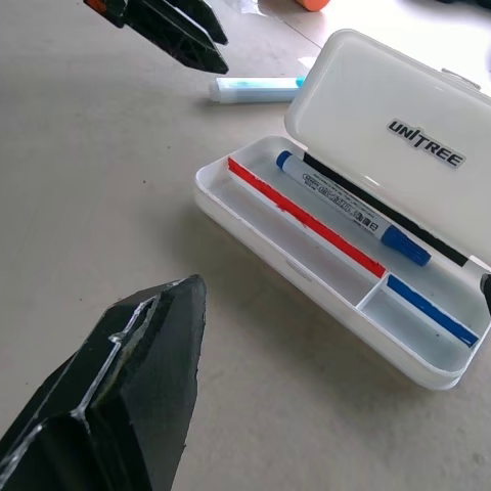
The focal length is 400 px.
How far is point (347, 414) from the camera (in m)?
0.190
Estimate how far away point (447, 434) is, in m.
0.191
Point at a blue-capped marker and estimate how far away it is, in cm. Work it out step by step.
Location: (297, 169)
Edge pixels: (278, 155), (428, 262)
Size in the image = sqrt((428 - 278)**2 + (262 - 155)**2) = 184 px
Actual size ~ 13.0 cm
Depth = focal length * actual size / size in the image = 400 * 13.0 / 184 = 28.3 cm
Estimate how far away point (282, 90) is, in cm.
35.3
